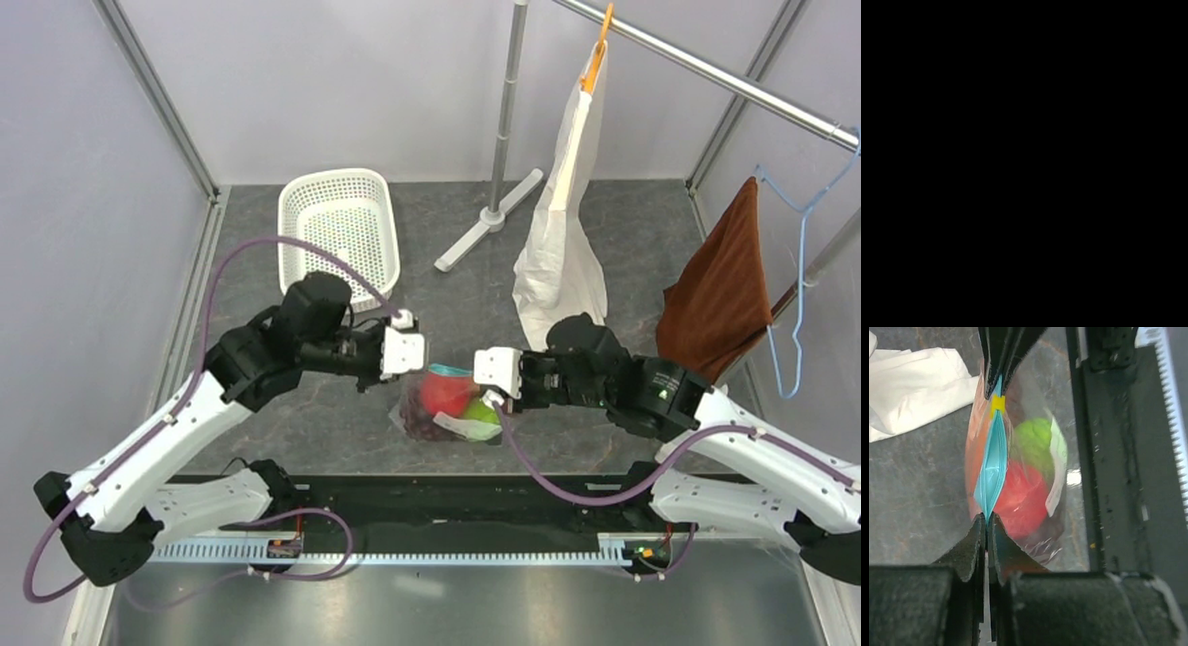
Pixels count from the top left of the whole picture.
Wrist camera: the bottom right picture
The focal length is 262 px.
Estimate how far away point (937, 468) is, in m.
0.453
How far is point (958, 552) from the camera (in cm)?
9.1
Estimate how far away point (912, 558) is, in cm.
43.4
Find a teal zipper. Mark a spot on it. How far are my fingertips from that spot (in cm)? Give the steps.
Where the fingertips would meet: pixel (987, 520), depth ≈ 14.9 cm
Teal zipper: pixel (993, 469), depth ≈ 14.8 cm
Ahead = object depth − fingertip depth = 14.8 − 14.9 = -0.1 cm
Right of the fingertips ≈ 0.3 cm
Down from the fingertips ≈ -2.9 cm
Distance = √(ahead² + right² + down²) = √((-0.1)² + 0.3² + (-2.9)²) = 2.9 cm
